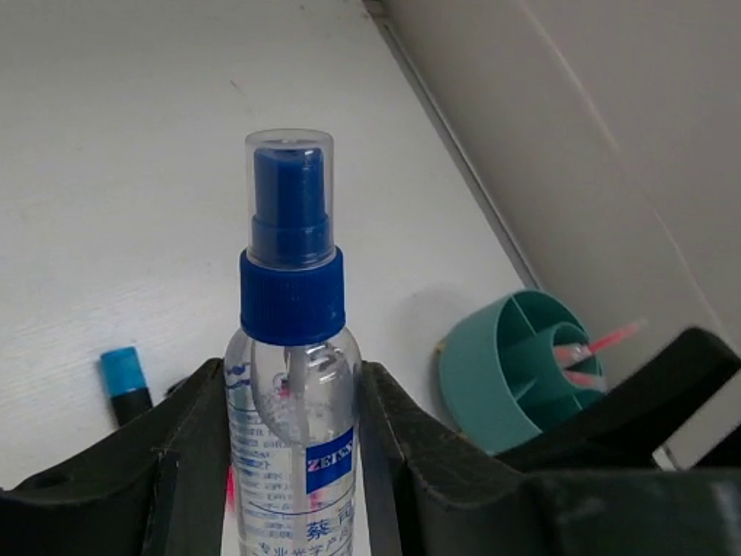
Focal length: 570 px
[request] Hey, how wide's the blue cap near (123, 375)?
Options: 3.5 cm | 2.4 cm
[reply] 2.4 cm
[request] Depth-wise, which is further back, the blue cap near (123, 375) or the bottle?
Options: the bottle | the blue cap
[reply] the blue cap
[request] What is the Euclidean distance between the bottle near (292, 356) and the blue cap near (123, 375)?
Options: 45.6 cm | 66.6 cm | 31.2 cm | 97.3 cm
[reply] 31.2 cm
